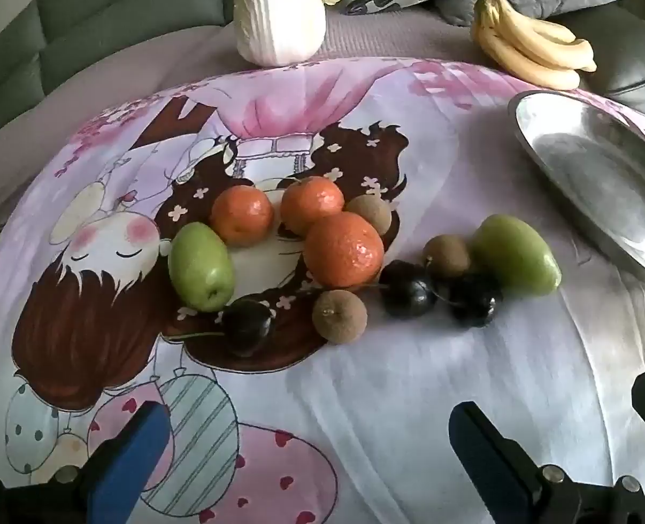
is the spot at pixel (207, 48) closer than 300 mm to the camera
Return a boolean.
False
Give the depth of the spot at pixel (521, 200) relative to the camera.
197 mm
Can you tell how far the spot at pixel (413, 360) is from the camera?
149 mm
What's the camera's distance to the spot at pixel (60, 445)?
129 mm
distance the spot at pixel (413, 360) and the spot at pixel (302, 489)
81 mm
Which one is more distant from the lens: the spot at pixel (302, 489) or the spot at pixel (434, 319)?
The spot at pixel (434, 319)
Along the viewing direction, how far away is the spot at pixel (330, 270)?
157 mm
